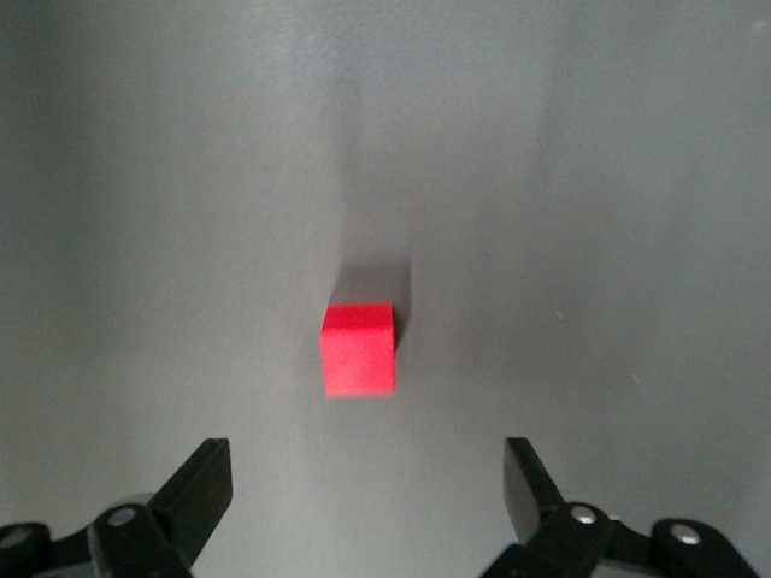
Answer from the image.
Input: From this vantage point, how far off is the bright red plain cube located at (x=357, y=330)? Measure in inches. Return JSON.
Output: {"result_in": 8.7}
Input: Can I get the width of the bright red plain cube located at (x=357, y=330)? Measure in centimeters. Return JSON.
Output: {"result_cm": 3.5}
